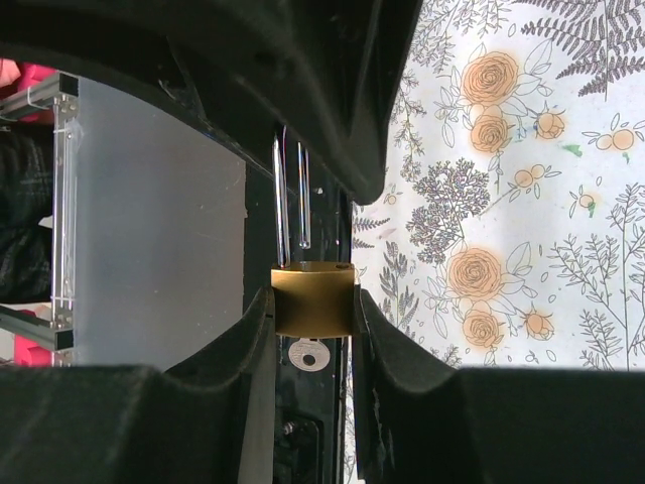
### In this photo, does point column 285, row 274 lie less than 100 mm from the point the shot was taken from? Reply YES or NO.
NO

### Judging from the image, how far is point column 489, row 429 from point column 173, row 204 in millimetres?
516 mm

### is point column 489, row 429 nearer to camera compared to point column 173, row 204
Reply YES or NO.
YES

### Which one is deeper in the image, point column 383, row 284 or point column 556, row 216?
Point column 383, row 284

### Is the separation between point column 438, row 237 and the camera under 600 mm? Reply YES or NO.
YES

### Could you estimate how far point column 253, row 431 is from the camera in millimetres?
73 mm

